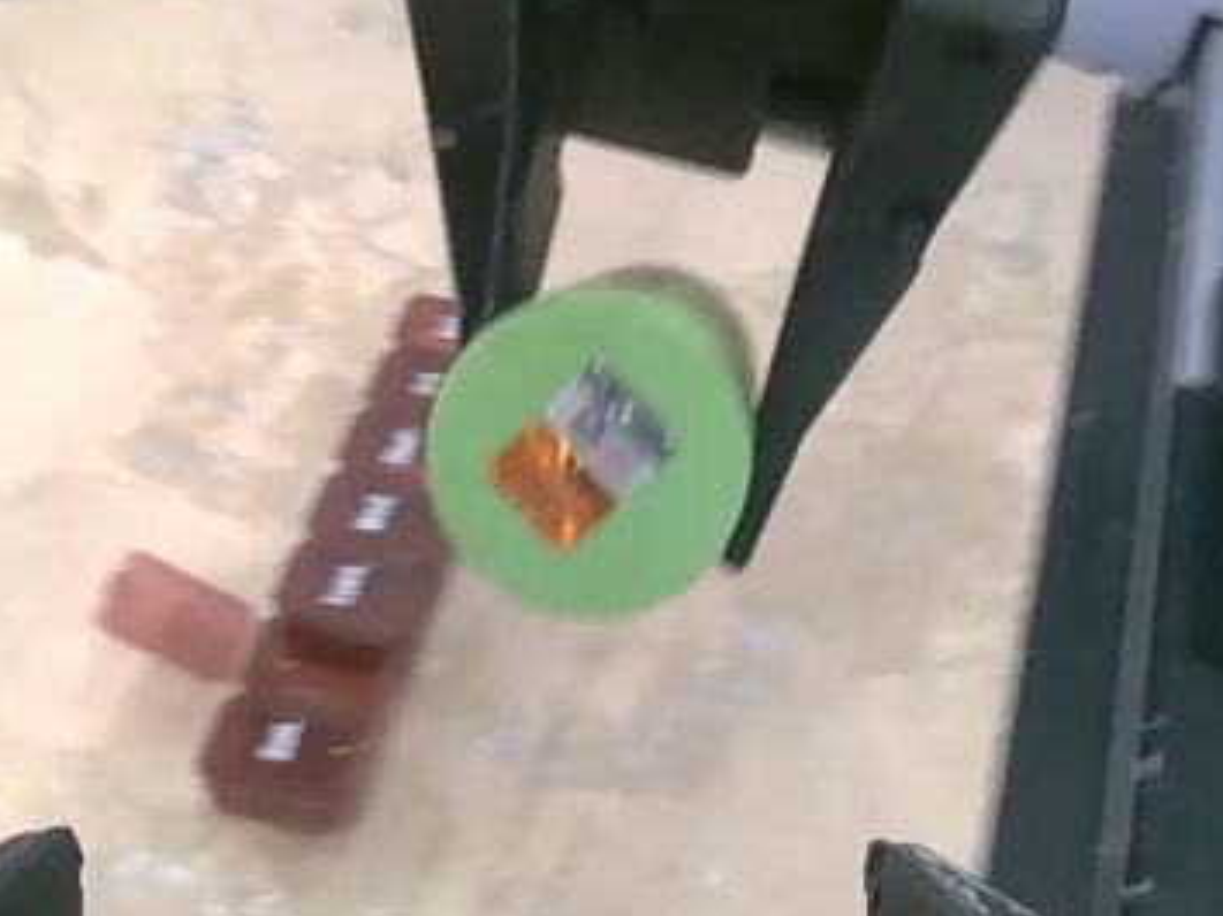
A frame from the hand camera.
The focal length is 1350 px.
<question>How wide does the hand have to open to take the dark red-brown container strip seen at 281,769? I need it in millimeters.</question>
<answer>Approximately 29 mm</answer>
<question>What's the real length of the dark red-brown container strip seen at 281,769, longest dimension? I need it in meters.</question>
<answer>Approximately 0.043 m</answer>
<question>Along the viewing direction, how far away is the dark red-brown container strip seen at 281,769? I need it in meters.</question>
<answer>Approximately 0.354 m</answer>
